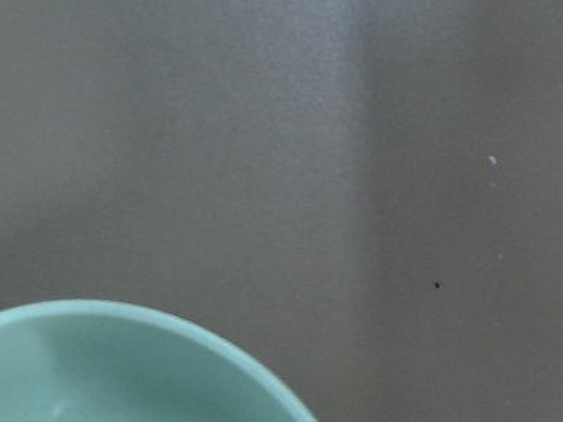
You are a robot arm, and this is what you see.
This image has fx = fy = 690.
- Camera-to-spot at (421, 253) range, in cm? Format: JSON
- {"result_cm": 21.6}
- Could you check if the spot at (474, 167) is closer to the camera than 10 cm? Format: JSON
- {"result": false}
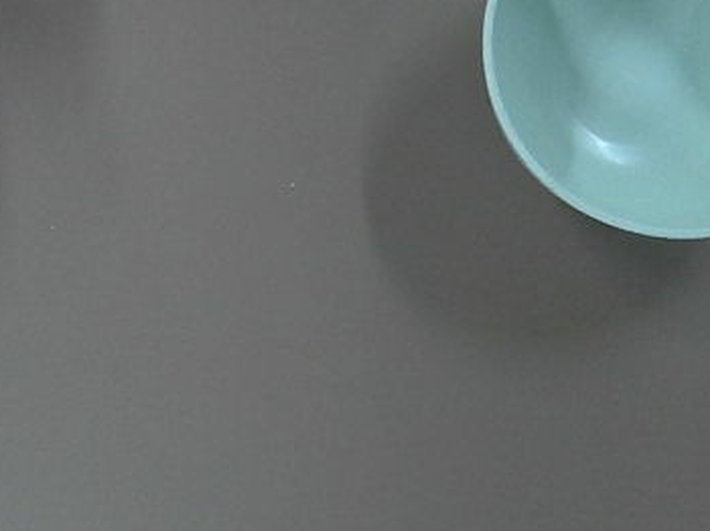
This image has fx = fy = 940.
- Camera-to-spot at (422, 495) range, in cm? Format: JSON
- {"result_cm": 38.2}
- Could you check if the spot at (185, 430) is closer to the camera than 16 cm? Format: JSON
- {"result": false}
